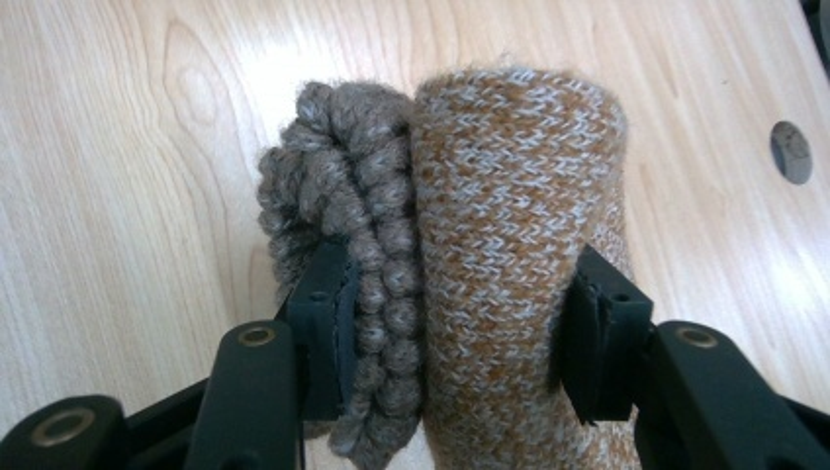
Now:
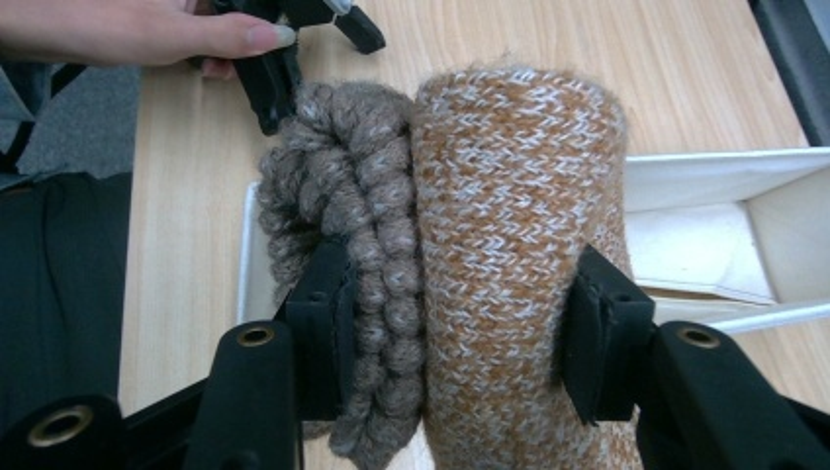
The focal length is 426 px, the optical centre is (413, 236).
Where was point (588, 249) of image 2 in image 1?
on the gripper
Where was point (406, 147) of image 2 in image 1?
moved
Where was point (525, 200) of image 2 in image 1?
moved
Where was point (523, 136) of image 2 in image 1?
moved
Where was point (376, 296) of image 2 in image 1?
moved
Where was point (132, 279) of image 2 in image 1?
out of view
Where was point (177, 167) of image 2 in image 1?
out of view
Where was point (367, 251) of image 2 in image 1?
moved
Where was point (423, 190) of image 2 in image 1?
moved
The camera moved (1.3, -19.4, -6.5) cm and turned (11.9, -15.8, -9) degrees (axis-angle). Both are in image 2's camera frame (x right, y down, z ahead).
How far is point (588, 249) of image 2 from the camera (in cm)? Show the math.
In image 1: it moves with the camera, so can't triangulate
Depth ≈ 9.3 cm
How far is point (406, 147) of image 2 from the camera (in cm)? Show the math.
In image 1: it moved, so can't triangulate
Depth ≈ 9.6 cm
